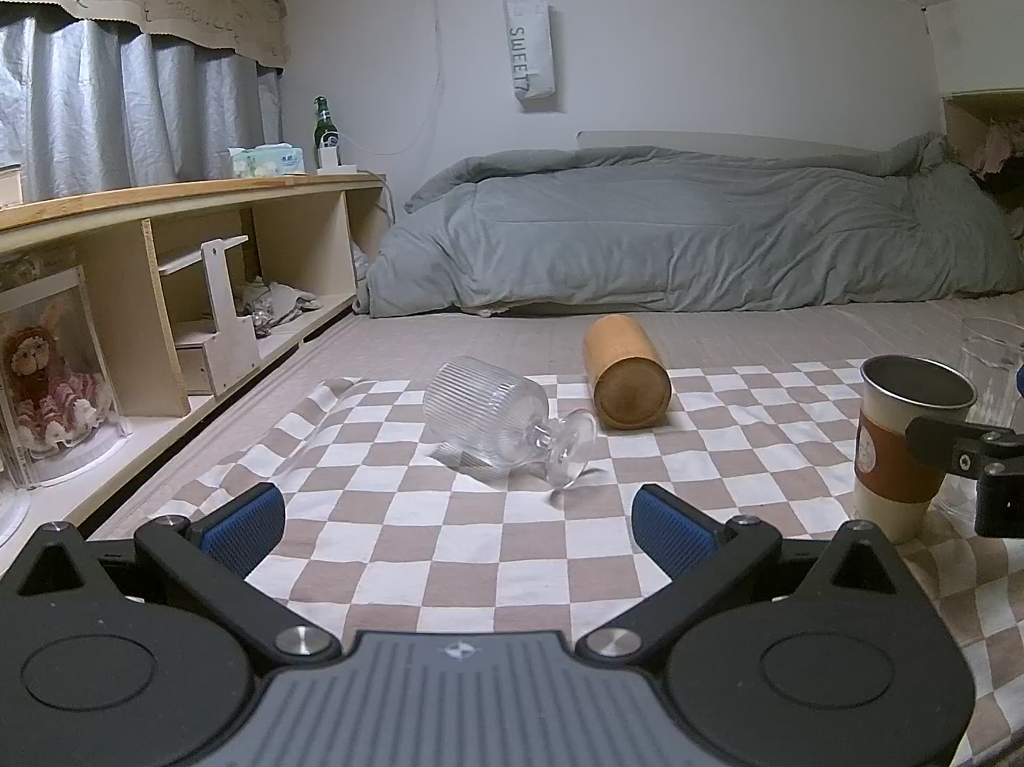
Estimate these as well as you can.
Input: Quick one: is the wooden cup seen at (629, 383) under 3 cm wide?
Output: Nope
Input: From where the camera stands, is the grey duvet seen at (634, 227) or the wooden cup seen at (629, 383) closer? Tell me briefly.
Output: The wooden cup is closest.
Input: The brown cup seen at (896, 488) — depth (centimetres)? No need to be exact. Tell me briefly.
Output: The depth is 23 cm.
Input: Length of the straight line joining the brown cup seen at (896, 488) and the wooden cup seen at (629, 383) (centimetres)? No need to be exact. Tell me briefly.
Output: 25 cm
